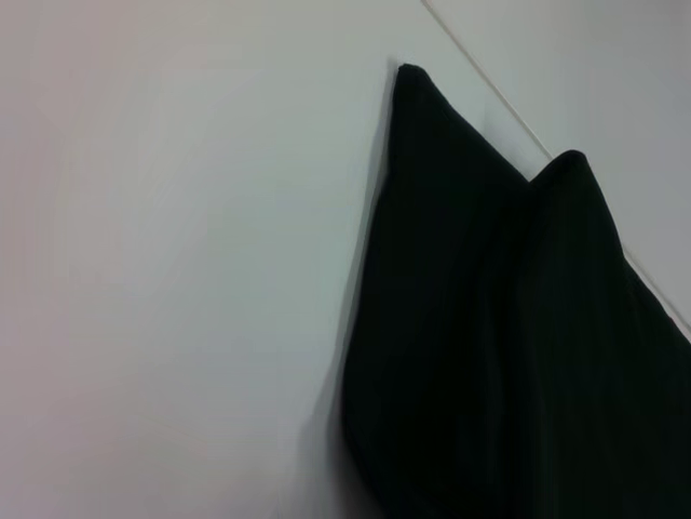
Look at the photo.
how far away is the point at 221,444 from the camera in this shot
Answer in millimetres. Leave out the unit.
163
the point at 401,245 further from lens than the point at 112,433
Yes
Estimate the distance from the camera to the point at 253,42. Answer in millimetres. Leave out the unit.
215
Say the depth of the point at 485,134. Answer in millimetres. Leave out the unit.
317
